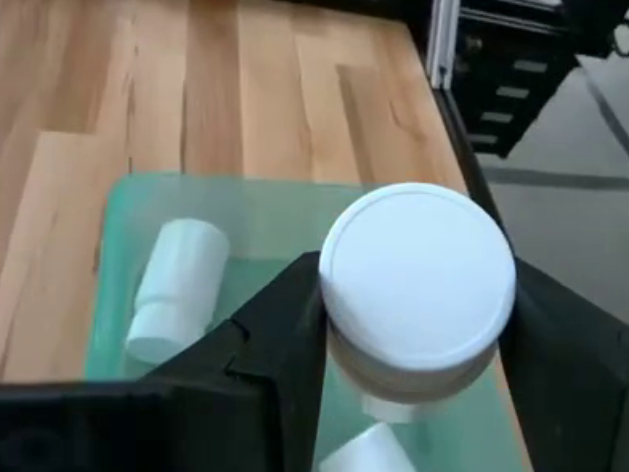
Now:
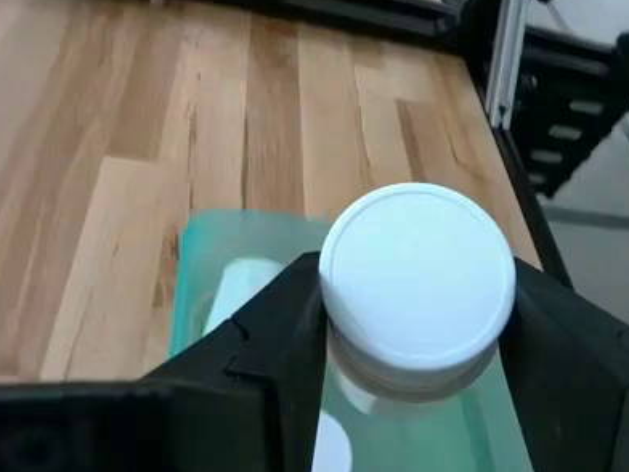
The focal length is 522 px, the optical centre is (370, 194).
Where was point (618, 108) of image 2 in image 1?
[564, 67]
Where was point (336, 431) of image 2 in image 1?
hidden
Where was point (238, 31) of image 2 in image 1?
[176, 4]
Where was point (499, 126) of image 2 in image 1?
[440, 86]
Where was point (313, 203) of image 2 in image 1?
[252, 166]
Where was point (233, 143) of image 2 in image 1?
[172, 114]
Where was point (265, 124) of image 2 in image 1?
[204, 94]
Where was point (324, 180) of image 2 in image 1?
[263, 145]
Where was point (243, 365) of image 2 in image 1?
on the gripper
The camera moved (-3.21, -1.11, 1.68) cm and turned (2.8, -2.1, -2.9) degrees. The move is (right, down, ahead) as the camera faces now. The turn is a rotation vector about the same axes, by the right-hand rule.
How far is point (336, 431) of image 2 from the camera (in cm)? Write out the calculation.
Match in image 1: hidden, so can't triangulate
Estimated depth ≈ 20.2 cm
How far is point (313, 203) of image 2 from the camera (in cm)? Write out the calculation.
Match in image 1: (252, 166)
Lens distortion: small
With the camera's turn undone = (252, 166) rotated by (-2.8, 2.1, 2.9) degrees = (273, 186)
Shift in x = 273 − 313 = -40 px
Pixels from centre = 273 − 370 = -97 px
Depth = (focal length × move right − pixels from centre × move ahead) ÷ shift = (522 × (-3.21) − (-97) × 1.68) ÷ (-40) = (-1675.62 − (-162.96)) ÷ (-40) = -1512.66 ÷ (-40) = 37.8 cm
